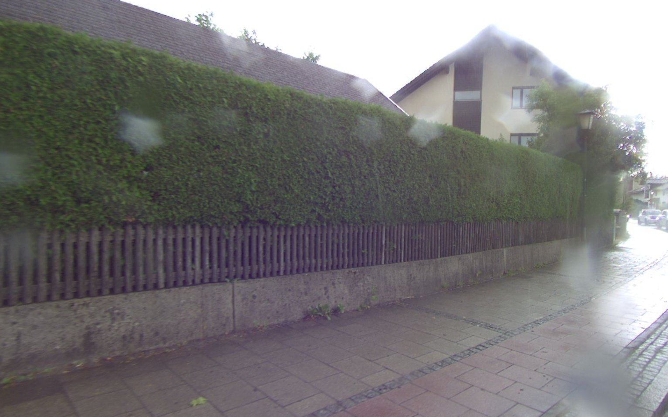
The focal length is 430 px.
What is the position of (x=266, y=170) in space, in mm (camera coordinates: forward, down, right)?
(4568, -383, -712)

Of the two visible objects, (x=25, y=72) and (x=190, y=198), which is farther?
(x=190, y=198)

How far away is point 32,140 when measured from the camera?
10.7 ft

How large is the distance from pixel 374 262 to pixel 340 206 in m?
0.99

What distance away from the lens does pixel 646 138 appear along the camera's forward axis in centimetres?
1411

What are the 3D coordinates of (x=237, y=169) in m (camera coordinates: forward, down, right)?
(4.34, -0.37, -0.96)

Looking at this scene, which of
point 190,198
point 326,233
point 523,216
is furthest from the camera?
point 523,216

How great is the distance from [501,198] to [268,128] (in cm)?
553

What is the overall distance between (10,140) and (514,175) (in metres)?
8.31

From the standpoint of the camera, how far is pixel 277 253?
5528 mm

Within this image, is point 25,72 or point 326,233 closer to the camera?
point 25,72

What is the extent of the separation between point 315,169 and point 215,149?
4.24ft

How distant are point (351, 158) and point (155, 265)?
2585 millimetres

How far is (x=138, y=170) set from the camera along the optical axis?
387 centimetres

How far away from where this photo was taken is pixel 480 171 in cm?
783

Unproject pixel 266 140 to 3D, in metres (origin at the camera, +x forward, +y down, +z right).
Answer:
(4.60, -0.69, -0.72)

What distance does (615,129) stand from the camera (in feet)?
47.9

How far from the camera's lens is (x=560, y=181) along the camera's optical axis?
1094 cm

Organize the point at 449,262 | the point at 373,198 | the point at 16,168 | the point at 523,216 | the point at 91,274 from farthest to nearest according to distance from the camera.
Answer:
the point at 523,216 → the point at 449,262 → the point at 373,198 → the point at 91,274 → the point at 16,168

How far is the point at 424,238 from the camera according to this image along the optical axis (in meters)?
6.69

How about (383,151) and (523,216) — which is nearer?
(383,151)

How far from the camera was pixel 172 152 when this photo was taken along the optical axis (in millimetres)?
3917

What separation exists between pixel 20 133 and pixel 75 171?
43cm
